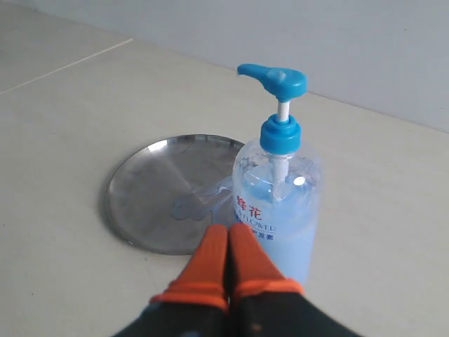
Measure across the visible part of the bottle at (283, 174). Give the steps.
Real size ≈ 8.0 cm
Edges: (233, 172), (320, 176)
Size in the image = √((320 − 233)² + (176 − 172)²) = 87 px
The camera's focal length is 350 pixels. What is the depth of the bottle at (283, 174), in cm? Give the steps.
Distance = focal length × real size / size in the image = 350 × 8.0 / 87 = 32.2 cm
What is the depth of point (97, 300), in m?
0.415
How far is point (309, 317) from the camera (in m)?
0.066
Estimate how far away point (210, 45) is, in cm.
87.3
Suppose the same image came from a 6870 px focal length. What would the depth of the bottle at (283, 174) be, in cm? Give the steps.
Distance = focal length × real size / size in the image = 6870 × 8.0 / 87 = 631.7 cm
